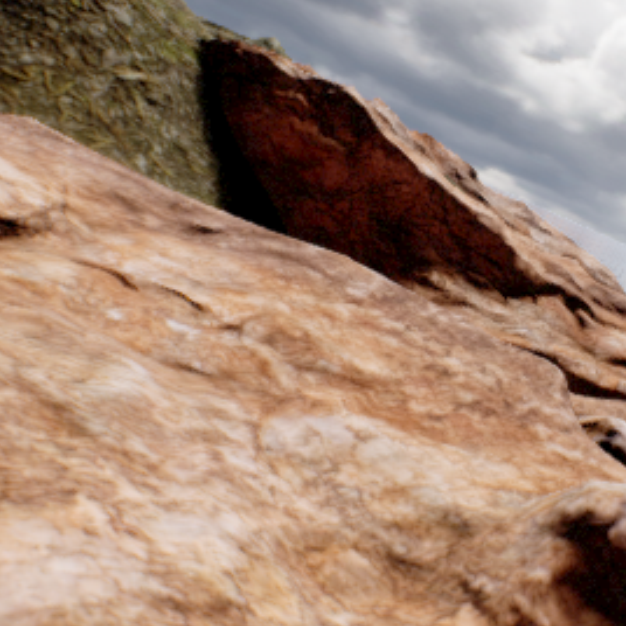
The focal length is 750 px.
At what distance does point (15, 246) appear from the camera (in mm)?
22305

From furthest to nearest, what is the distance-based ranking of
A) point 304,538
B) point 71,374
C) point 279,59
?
point 279,59 > point 71,374 > point 304,538

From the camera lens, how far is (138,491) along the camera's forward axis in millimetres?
13442

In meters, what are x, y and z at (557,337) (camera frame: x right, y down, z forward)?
(13.98, 1.44, 41.12)

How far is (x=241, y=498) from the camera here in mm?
15038

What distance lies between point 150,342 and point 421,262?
916 inches

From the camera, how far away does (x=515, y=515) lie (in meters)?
16.2

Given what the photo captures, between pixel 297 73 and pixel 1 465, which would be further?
pixel 297 73

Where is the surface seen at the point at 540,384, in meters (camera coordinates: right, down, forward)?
(7.60, 2.38, 24.16)

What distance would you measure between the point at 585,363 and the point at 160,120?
81.3ft

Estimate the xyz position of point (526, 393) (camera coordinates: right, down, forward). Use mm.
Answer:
(6891, 2585, 23410)

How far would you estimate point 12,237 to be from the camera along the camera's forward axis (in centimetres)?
2300

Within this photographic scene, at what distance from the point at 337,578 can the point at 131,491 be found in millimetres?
3965

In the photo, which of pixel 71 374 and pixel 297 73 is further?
pixel 297 73

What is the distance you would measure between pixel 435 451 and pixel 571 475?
3979 mm

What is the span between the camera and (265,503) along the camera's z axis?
609 inches

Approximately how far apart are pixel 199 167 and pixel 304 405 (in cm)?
2312

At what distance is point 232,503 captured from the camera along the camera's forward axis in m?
14.7

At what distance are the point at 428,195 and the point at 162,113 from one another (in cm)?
1456

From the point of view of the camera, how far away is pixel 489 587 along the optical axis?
14.2 metres

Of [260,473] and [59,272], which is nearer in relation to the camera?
[260,473]

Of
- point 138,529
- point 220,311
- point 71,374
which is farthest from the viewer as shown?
point 220,311

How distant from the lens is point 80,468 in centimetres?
1320
